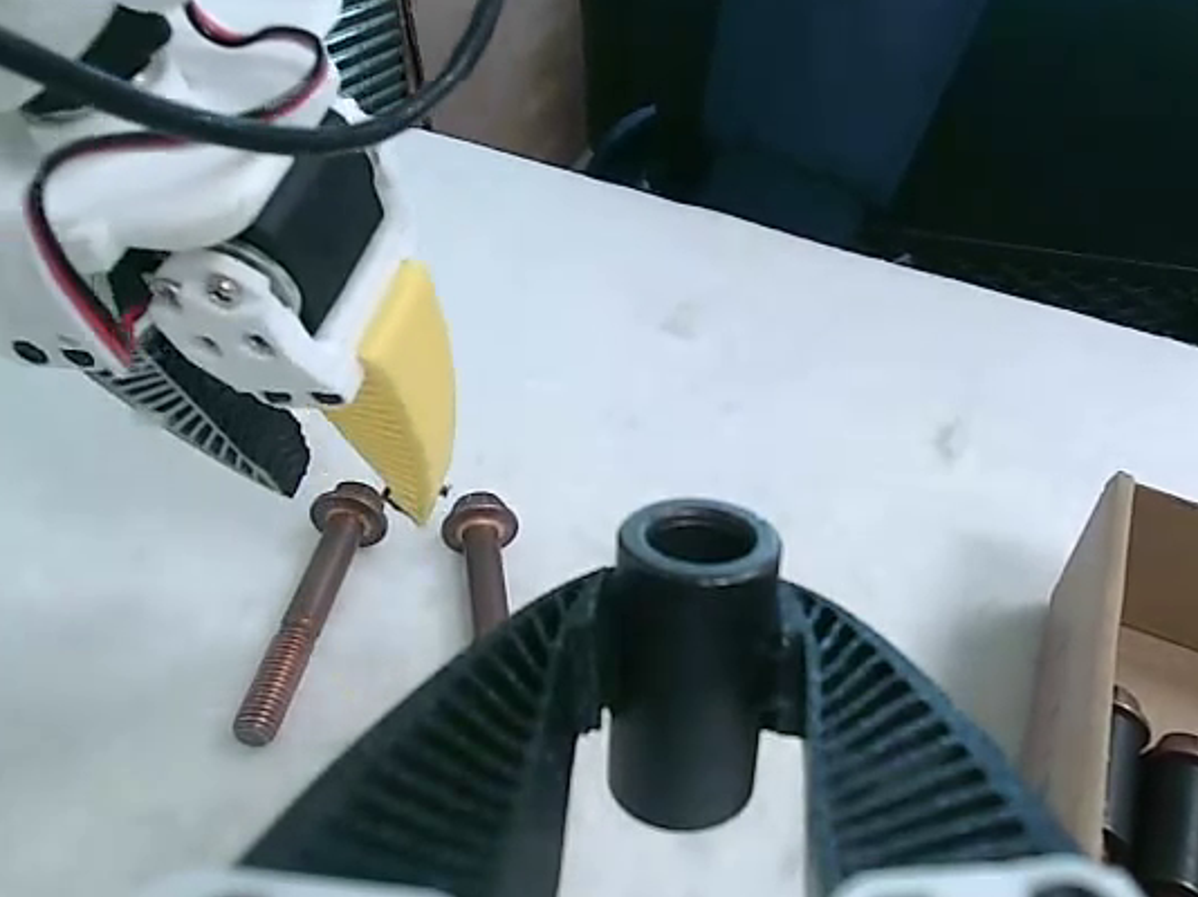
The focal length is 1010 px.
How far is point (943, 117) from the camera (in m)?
0.552
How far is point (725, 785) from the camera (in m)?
0.132
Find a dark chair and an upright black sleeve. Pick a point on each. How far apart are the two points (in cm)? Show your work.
Dark chair: pixel (974, 57), depth ≈ 52.3 cm
Upright black sleeve: pixel (694, 653), depth ≈ 12.1 cm
Difference across the image ≈ 26.0 cm
Depth difference = 52.3 − 12.1 = 40.2 cm
Distance = √(difference across the image² + depth difference²) = √(26.0² + 40.2²) = 47.9 cm
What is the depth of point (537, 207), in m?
0.454
